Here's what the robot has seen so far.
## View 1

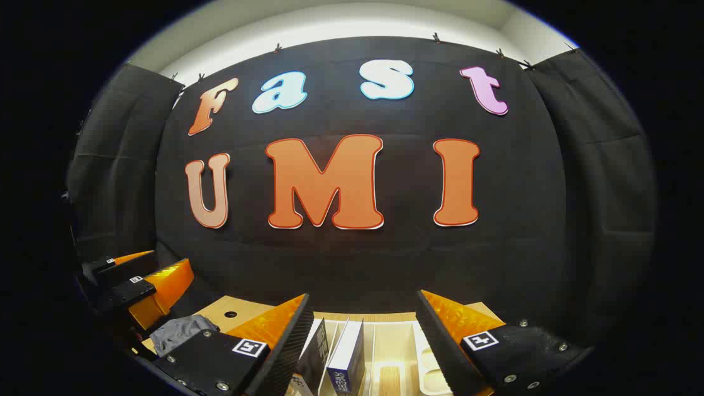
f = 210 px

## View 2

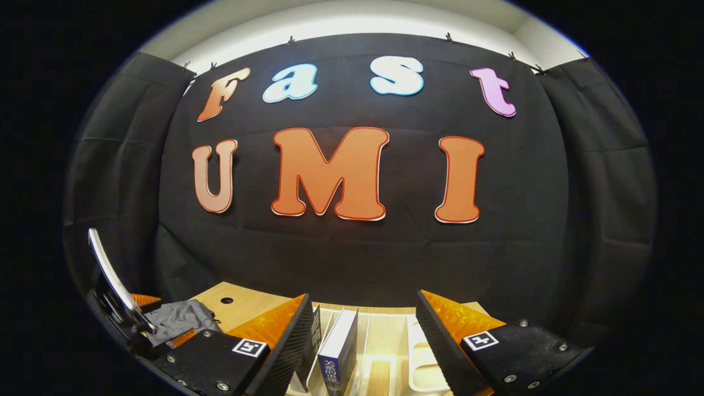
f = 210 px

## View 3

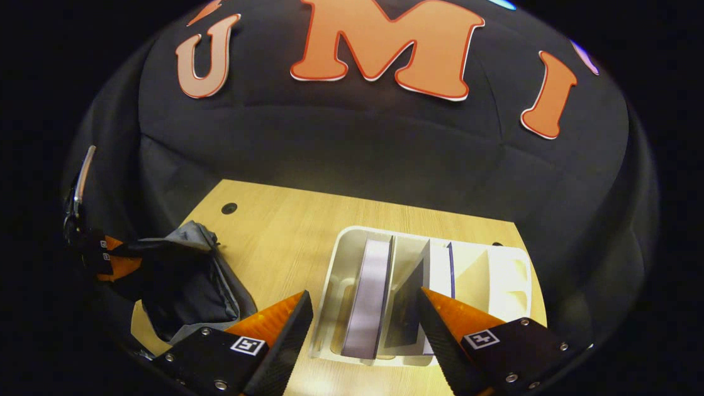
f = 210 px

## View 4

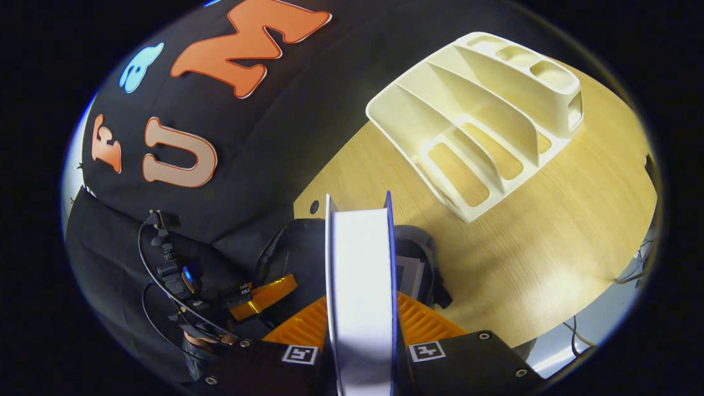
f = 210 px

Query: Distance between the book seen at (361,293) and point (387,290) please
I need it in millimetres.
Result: around 15mm
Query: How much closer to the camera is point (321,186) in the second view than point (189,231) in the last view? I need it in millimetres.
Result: 137mm
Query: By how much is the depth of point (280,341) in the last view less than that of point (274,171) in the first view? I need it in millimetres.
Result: 541mm
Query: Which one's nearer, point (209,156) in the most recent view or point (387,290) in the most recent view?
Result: point (387,290) in the most recent view
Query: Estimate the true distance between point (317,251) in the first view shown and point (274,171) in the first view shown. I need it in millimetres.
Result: around 322mm
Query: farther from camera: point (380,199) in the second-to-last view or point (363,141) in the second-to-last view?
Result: point (380,199) in the second-to-last view
